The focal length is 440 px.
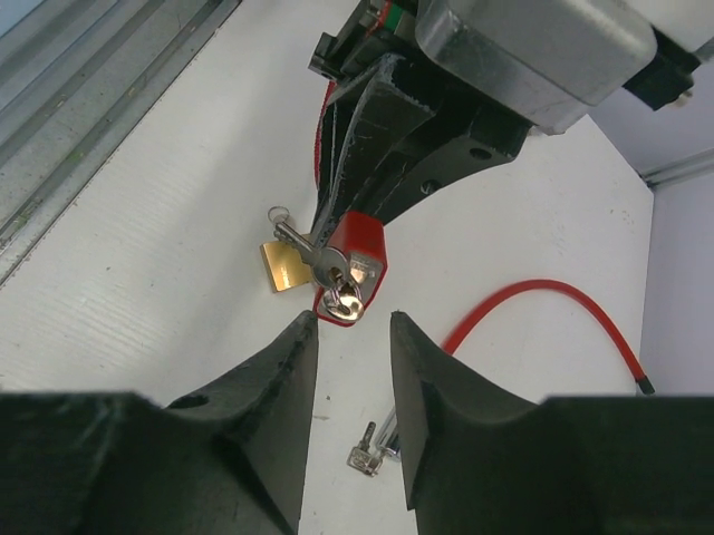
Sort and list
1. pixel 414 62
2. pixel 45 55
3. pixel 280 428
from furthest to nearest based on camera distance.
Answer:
pixel 45 55, pixel 414 62, pixel 280 428

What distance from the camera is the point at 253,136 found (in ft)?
1.193

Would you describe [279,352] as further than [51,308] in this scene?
No

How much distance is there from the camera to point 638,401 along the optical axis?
1.36 inches

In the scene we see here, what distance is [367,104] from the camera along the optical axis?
0.143m

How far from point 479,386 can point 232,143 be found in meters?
0.322

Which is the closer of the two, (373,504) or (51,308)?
(51,308)

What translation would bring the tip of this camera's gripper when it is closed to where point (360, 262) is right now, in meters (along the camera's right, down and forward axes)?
(0.002, -0.020, 0.001)

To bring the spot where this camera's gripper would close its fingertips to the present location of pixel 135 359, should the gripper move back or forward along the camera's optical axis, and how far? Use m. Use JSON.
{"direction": "forward", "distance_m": 0.137}

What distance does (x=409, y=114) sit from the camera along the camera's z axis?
14.0 cm

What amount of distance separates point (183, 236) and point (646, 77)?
29.6cm

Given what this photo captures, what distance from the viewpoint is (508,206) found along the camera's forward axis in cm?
53.8

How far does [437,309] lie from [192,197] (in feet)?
0.836

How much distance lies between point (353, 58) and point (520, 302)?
42.8 centimetres

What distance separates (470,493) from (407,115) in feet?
0.379

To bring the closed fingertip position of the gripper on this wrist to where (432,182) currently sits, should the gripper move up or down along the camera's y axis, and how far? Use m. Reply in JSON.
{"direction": "up", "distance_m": 0.054}

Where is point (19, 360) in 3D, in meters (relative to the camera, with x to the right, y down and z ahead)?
(-0.200, 0.053, 0.253)

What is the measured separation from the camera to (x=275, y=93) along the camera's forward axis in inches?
15.08

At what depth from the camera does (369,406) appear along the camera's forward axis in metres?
0.378

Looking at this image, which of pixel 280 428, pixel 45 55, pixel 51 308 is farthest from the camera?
pixel 45 55

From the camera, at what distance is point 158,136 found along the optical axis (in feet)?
1.053

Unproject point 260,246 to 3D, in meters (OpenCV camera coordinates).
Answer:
(-0.077, -0.019, 0.342)

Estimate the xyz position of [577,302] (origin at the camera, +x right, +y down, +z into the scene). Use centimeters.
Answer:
(29.6, 4.3, 58.5)

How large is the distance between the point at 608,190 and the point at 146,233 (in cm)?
68.2

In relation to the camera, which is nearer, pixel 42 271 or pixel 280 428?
pixel 280 428

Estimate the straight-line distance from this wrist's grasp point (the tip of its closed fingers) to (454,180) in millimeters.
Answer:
70

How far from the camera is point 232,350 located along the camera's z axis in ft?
1.058
